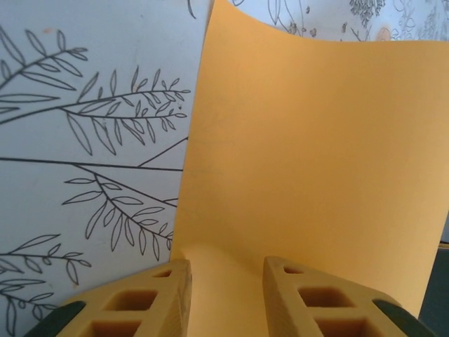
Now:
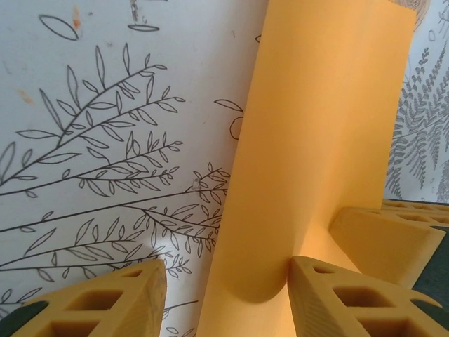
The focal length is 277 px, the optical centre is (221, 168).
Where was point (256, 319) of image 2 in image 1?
hidden
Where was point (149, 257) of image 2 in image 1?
moved
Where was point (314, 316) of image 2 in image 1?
on the gripper
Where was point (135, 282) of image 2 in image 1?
on the gripper
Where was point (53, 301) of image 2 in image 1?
on the gripper
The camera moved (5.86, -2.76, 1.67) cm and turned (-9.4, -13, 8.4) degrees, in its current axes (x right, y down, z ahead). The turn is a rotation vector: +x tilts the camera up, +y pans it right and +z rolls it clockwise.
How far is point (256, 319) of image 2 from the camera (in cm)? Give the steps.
Match in image 1: hidden, so can't triangulate
Depth ≈ 10.3 cm
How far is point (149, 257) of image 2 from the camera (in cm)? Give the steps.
Match in image 1: it moved, so can't triangulate
Depth ≈ 9.0 cm
